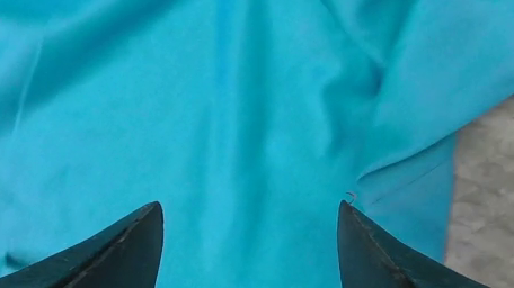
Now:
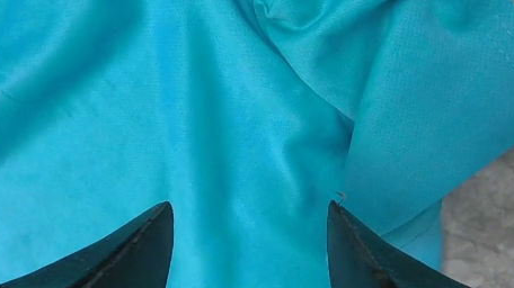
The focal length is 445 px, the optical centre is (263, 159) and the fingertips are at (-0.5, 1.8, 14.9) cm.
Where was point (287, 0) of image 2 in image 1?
out of view
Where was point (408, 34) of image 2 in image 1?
out of view
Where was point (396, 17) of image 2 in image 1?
out of view
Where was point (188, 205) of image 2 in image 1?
[227, 142]
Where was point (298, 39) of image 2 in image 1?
out of view
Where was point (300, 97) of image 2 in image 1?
[340, 44]
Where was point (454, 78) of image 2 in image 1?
[470, 34]
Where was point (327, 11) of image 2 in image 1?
out of view
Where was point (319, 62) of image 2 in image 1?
[361, 12]
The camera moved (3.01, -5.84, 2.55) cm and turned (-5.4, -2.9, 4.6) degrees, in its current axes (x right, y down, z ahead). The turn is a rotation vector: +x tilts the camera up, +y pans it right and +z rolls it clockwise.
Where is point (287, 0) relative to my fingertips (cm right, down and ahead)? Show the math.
Match in image 1: out of view, so can't triangulate
Depth: about 18.2 cm
Right of the camera = (x - centre x) * depth / focal length = (287 - 263) * 18.2 / 445 = 1.0 cm
Down from the camera = (y - centre y) * depth / focal length = (0 - 159) * 18.2 / 445 = -6.5 cm
From the fingertips = (right, down, depth) - fingertips = (1.0, -6.5, 18.2) - (-0.5, 1.8, 14.9) = (1.5, -8.3, 3.3) cm
Between the fingers? no
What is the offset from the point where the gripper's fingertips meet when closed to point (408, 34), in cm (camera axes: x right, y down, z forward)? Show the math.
Match in image 1: out of view, so can't triangulate
Depth: about 17.6 cm
Right of the camera = (x - centre x) * depth / focal length = (408 - 263) * 17.6 / 445 = 5.7 cm
Down from the camera = (y - centre y) * depth / focal length = (34 - 159) * 17.6 / 445 = -4.9 cm
From the fingertips = (right, down, depth) - fingertips = (5.7, -4.9, 17.6) - (-0.5, 1.8, 14.9) = (6.2, -6.7, 2.7) cm
Between the fingers? no
